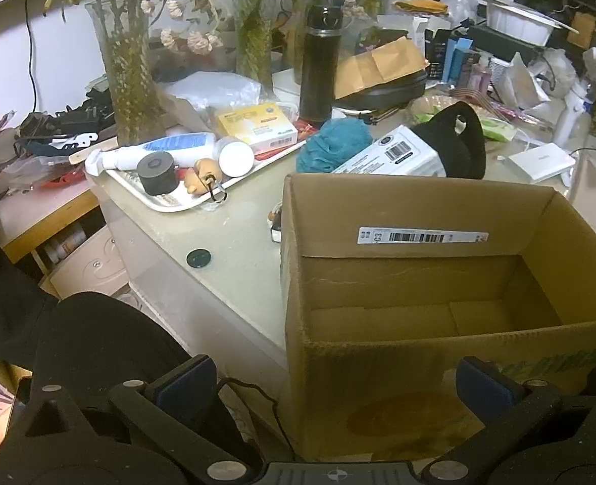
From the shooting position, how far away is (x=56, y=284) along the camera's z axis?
74.4cm

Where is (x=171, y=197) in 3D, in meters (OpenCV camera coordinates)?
(-0.189, -0.068, 0.535)

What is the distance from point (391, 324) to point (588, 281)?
0.207 metres

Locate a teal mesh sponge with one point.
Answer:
[335,143]

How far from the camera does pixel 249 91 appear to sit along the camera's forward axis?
662 mm

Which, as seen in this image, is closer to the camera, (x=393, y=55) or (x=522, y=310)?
(x=522, y=310)

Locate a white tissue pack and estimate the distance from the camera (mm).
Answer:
(391, 156), 437 mm

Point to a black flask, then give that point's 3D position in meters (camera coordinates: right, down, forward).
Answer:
(320,68), at (0.034, -0.313, 0.621)

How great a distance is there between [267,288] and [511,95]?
83.1cm

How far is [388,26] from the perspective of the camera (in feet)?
2.832

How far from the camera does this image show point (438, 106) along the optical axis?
785mm

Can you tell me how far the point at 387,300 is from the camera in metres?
0.384

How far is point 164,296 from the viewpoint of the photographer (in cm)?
62.5

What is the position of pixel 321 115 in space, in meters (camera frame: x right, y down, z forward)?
(0.042, -0.241, 0.684)

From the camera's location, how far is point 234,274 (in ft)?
1.453

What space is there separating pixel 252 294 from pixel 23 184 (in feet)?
1.893

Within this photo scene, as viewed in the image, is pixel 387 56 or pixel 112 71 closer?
pixel 112 71

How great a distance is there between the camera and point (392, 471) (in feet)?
0.184

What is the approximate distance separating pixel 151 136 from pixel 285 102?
261mm

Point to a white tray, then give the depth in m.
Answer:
[174, 202], 0.527 m

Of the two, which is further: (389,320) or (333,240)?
(389,320)

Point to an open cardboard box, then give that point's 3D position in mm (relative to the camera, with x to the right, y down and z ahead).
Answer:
(416,219), at (102, -21, 314)
